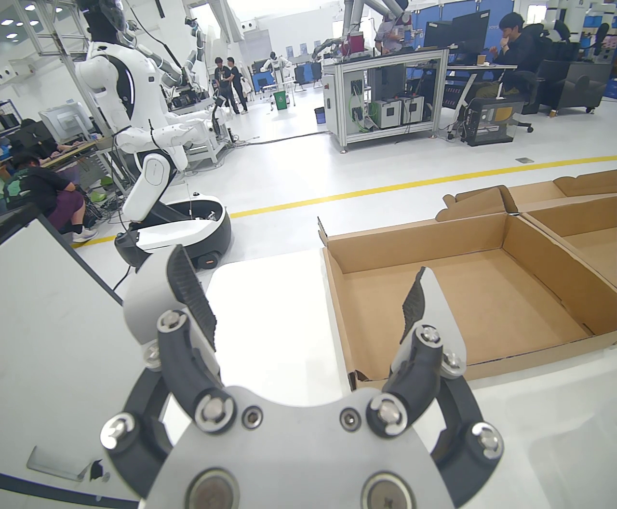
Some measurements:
The camera sees the spot at (520, 378) at a depth of twenty-four centimetres.
The camera is separated from the spot at (207, 132) by one hundred five centimetres.
From the look of it, the spot at (373, 404) is six centimetres from the camera.
